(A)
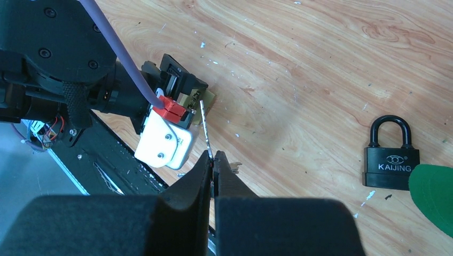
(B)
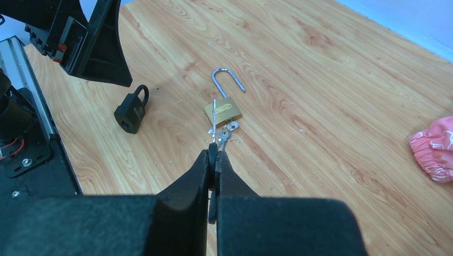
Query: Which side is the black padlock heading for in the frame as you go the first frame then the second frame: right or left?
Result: Left.
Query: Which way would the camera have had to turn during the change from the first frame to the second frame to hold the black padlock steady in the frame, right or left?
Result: Left.
